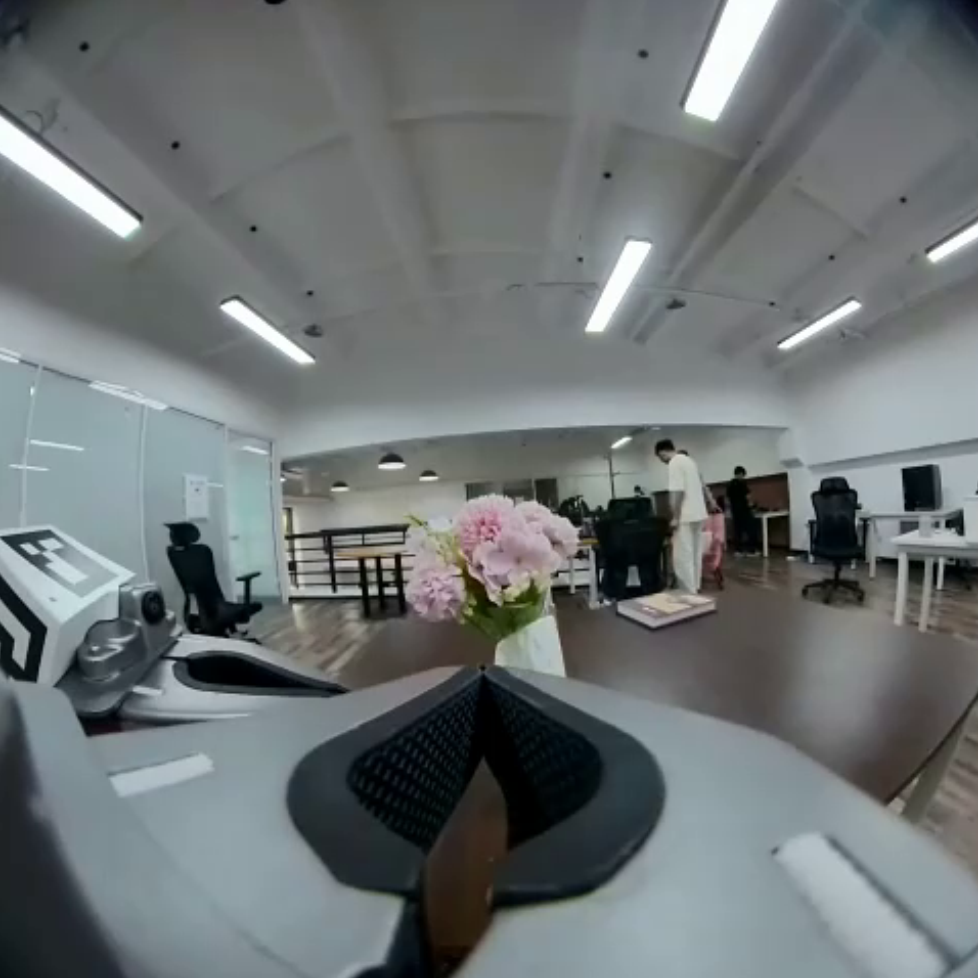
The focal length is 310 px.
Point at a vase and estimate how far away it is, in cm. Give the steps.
Position in the image: (532, 647)
Opposite edges: (496, 656), (559, 644)
Size in the image = sqrt((559 - 496)**2 + (656 - 644)**2) = 64 px
Actual size ~ 5.5 cm
Depth = focal length * actual size / size in the image = 310 * 5.5 / 64 = 26.6 cm
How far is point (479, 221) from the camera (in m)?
2.205
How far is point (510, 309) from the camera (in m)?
3.485
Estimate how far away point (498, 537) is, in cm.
22.3
